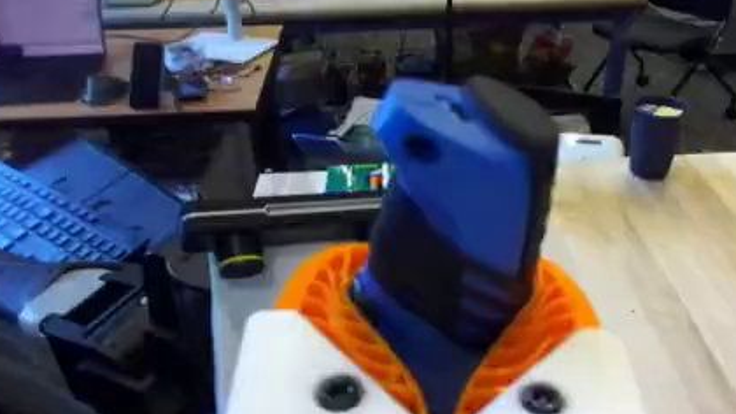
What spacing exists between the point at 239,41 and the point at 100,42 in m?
0.346

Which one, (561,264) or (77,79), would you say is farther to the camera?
(77,79)

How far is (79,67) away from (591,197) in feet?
4.438

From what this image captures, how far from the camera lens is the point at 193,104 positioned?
1.477 m

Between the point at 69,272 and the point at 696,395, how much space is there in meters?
0.517

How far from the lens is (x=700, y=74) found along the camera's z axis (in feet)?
11.718

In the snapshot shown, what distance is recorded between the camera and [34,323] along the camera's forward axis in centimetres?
41.1

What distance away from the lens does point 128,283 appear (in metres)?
0.426

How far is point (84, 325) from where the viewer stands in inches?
16.07

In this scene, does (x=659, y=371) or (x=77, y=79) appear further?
(x=77, y=79)

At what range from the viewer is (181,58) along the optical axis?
5.443 ft

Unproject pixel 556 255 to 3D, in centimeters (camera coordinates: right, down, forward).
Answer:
(22.3, 5.7, 74.0)

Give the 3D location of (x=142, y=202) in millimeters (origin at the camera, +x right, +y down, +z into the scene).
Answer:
(-290, -5, 868)

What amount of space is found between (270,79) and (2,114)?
1.936 ft

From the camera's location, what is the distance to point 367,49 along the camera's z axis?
10.541 feet

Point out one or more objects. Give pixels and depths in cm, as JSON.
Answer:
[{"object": "laptop", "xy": [13, 206], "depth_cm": 86.8}]

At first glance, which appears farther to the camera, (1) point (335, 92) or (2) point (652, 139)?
(1) point (335, 92)

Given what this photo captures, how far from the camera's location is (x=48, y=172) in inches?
38.65
